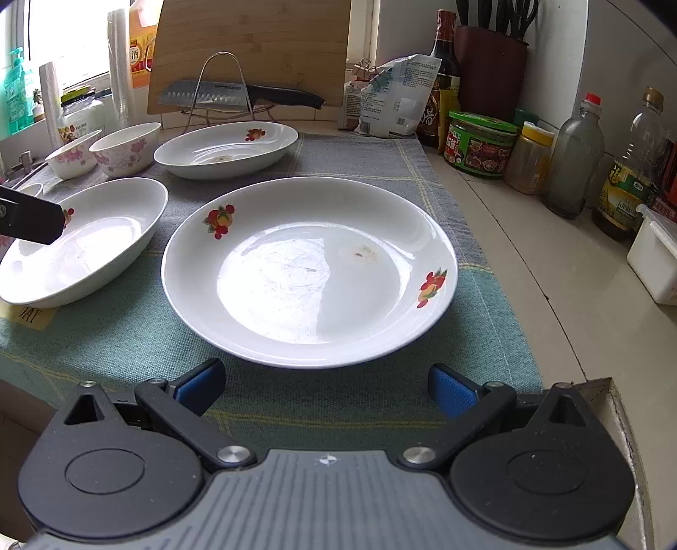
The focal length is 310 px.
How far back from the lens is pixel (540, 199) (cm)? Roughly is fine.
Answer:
35 cm.
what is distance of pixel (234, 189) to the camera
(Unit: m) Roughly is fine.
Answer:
0.30 m.
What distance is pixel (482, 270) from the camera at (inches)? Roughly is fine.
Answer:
9 in.
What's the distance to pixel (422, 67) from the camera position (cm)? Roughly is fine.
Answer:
37 cm.
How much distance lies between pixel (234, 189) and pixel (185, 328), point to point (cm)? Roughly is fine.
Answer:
18 cm.
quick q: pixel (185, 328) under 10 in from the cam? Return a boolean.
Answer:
True
